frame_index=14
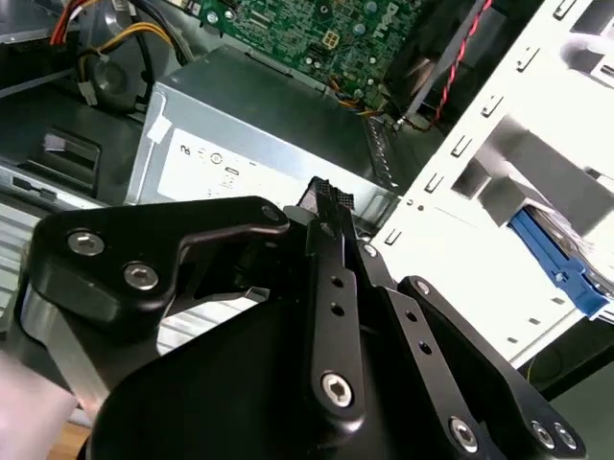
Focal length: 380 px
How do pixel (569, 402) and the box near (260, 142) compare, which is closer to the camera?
The box near (260, 142)

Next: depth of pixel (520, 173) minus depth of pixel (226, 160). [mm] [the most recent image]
Approx. 154 mm

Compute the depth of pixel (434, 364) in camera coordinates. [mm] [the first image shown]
Approx. 80 mm

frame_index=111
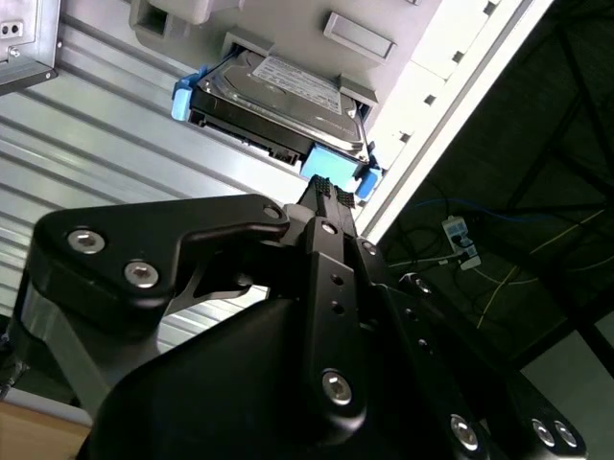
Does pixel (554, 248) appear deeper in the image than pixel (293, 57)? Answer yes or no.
Yes

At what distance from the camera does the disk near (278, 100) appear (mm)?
Approx. 217 mm

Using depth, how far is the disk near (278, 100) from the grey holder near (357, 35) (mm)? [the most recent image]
Approx. 127 mm

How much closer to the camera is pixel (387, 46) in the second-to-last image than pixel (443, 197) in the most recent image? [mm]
995 mm

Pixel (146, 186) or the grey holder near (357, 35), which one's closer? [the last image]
The grey holder near (357, 35)

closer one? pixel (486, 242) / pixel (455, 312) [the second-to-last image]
Pixel (455, 312)

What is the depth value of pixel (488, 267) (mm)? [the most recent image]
Approx. 1436 mm

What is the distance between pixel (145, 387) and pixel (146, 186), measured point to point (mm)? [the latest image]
Approx. 380 mm

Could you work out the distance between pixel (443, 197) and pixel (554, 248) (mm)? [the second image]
Approx. 473 mm

